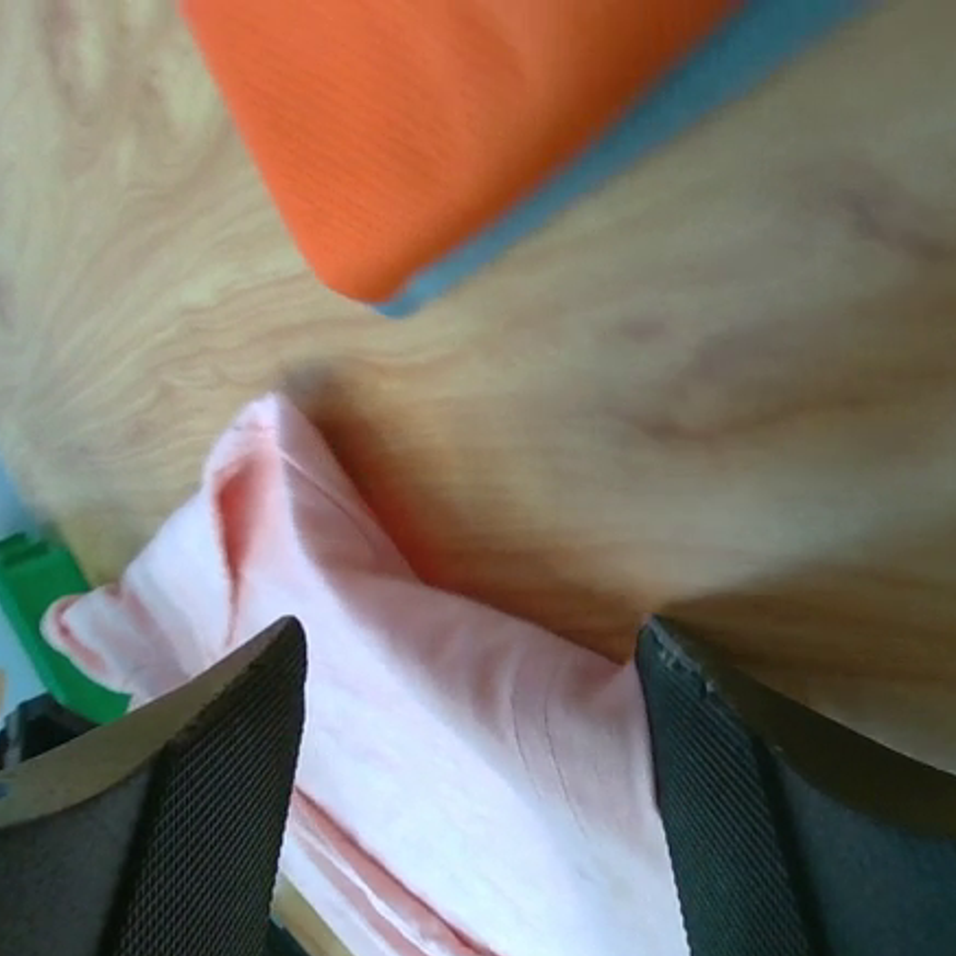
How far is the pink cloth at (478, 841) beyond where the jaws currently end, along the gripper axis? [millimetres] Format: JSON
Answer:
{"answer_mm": 13}
